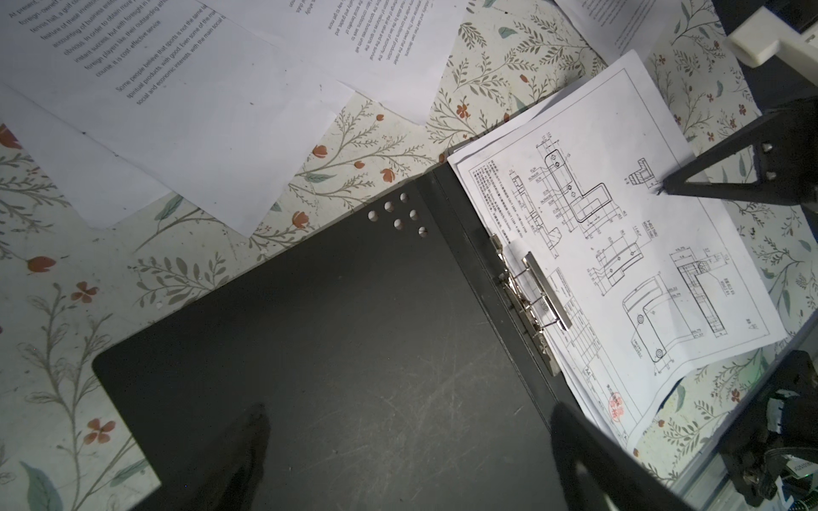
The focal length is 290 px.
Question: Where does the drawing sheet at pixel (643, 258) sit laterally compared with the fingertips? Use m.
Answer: Close to 0.255 metres right.

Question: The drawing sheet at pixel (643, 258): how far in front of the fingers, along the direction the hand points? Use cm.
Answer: 21.0 centimetres more.

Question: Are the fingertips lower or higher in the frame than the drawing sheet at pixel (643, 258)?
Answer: The fingertips are lower in the frame.

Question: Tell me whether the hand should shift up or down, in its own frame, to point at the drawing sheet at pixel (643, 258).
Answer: It's down in the gripper's frame.

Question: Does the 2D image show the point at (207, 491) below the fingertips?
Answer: Yes.

